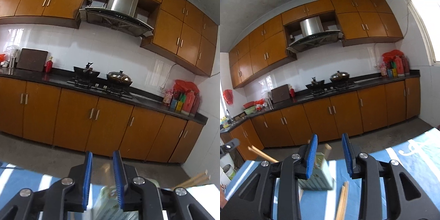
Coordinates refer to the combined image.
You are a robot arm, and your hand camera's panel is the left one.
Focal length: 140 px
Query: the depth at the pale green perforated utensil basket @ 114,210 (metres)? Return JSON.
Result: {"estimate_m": 0.24}
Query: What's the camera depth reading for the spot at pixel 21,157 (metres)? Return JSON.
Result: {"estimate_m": 1.10}
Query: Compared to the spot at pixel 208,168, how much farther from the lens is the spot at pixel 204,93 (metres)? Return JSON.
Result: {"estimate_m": 0.41}
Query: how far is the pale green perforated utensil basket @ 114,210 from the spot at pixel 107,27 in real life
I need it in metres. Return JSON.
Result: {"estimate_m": 1.89}
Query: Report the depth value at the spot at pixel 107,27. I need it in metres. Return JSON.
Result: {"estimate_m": 1.60}
